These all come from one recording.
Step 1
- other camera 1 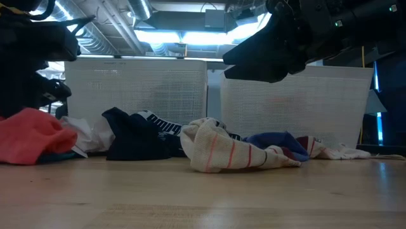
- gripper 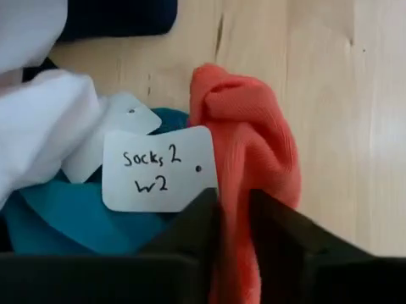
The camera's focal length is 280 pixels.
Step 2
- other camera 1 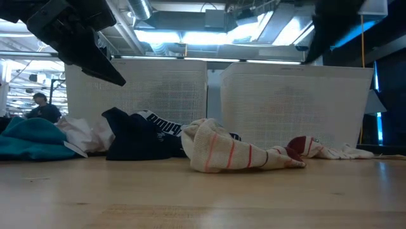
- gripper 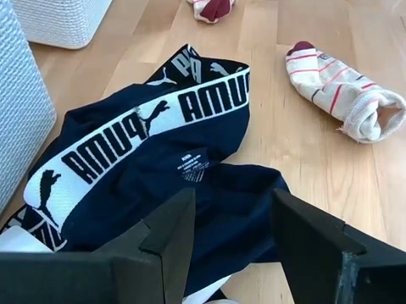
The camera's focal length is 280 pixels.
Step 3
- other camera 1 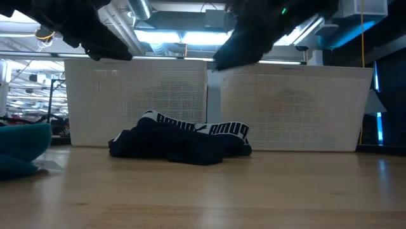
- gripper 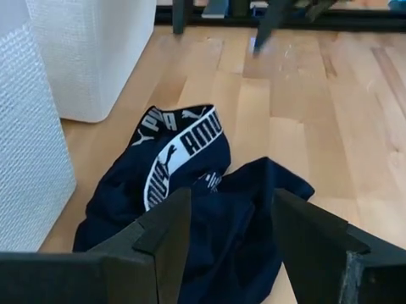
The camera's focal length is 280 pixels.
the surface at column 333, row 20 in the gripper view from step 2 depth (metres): 0.369
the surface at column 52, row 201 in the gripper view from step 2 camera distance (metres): 0.150
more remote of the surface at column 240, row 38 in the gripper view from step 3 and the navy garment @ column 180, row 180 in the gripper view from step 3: surface at column 240, row 38 in the gripper view from step 3
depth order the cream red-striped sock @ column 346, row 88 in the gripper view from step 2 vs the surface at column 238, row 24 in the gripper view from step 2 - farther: surface at column 238, row 24 in the gripper view from step 2
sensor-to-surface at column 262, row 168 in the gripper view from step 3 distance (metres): 0.283
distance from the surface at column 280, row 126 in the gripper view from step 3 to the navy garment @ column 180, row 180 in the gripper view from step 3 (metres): 0.176
